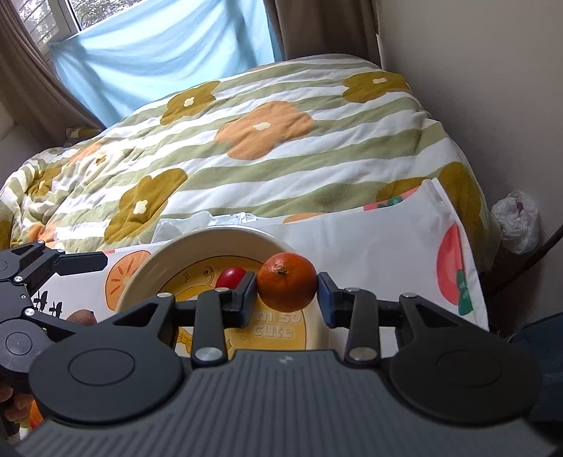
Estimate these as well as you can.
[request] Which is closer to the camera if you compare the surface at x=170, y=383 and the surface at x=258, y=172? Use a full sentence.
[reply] Of the surface at x=170, y=383 and the surface at x=258, y=172, the lower depth value goes to the surface at x=170, y=383.
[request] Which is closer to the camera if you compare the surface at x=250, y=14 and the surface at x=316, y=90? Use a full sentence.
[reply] Of the surface at x=250, y=14 and the surface at x=316, y=90, the lower depth value goes to the surface at x=316, y=90.
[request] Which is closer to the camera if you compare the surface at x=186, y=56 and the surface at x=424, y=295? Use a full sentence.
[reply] Of the surface at x=186, y=56 and the surface at x=424, y=295, the lower depth value goes to the surface at x=424, y=295.
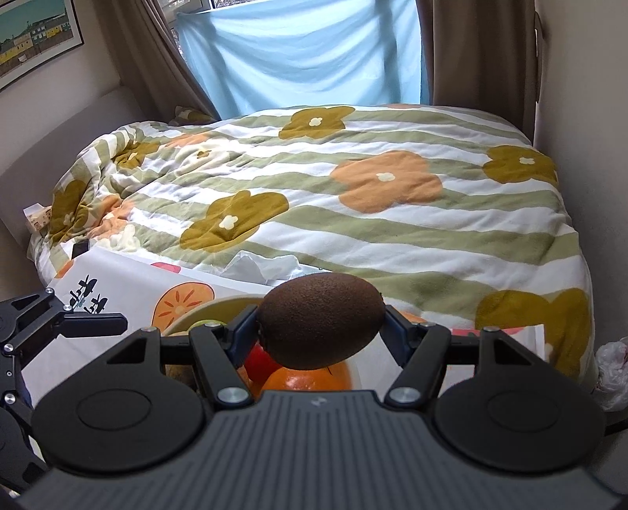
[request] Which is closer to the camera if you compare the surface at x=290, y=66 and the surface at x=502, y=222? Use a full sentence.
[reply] Of the surface at x=290, y=66 and the surface at x=502, y=222, the lower depth value goes to the surface at x=502, y=222.
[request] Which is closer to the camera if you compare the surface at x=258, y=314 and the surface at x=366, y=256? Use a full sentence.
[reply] Of the surface at x=258, y=314 and the surface at x=366, y=256, the lower depth value goes to the surface at x=258, y=314.
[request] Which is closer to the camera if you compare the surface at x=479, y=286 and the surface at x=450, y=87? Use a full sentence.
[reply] Of the surface at x=479, y=286 and the surface at x=450, y=87, the lower depth value goes to the surface at x=479, y=286.
